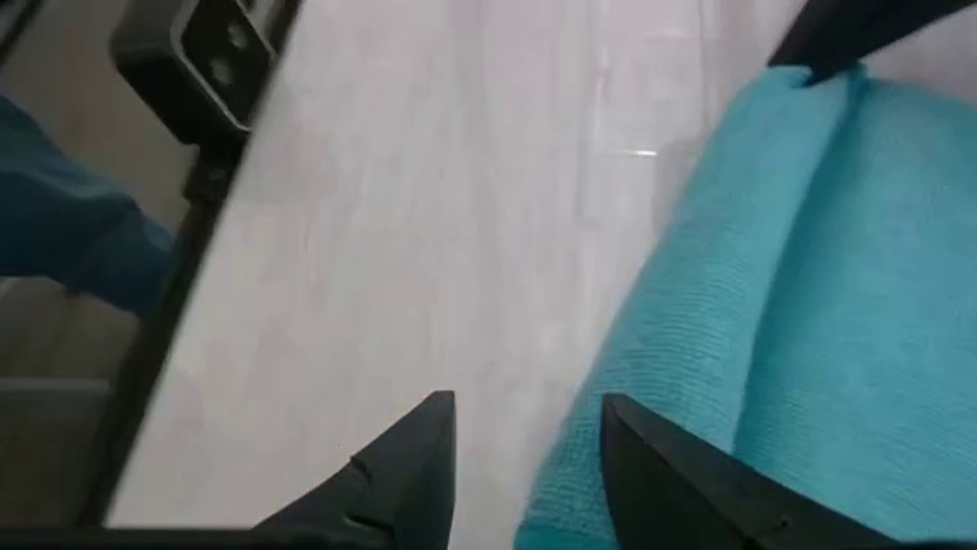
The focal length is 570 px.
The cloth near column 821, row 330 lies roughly 101 mm from the fingertips.
